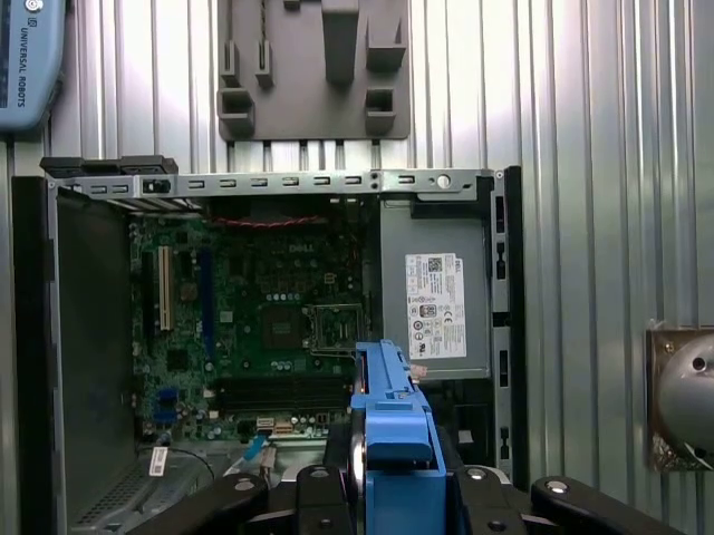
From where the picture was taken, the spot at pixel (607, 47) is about 49.2 cm away.
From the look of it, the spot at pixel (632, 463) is 48.9 cm from the camera.
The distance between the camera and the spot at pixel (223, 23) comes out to 46.0 cm.
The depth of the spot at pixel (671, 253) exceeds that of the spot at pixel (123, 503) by 12.1 cm.
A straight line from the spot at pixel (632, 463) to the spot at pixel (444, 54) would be 50.2 cm long.
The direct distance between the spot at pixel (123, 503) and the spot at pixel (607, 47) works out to 67.0 cm.
